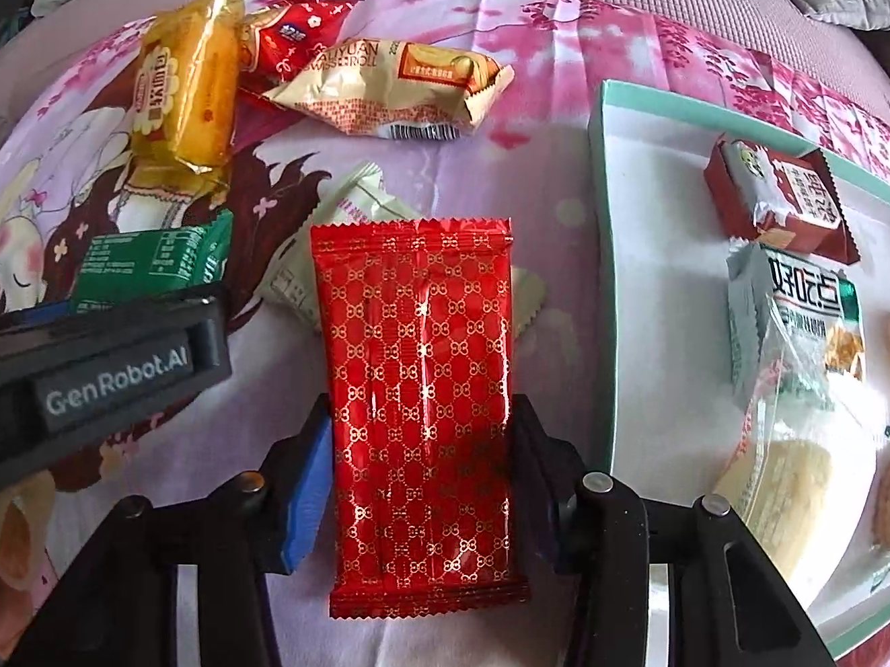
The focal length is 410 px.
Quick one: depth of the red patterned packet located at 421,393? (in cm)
10 centimeters
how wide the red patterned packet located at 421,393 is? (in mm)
46 millimeters
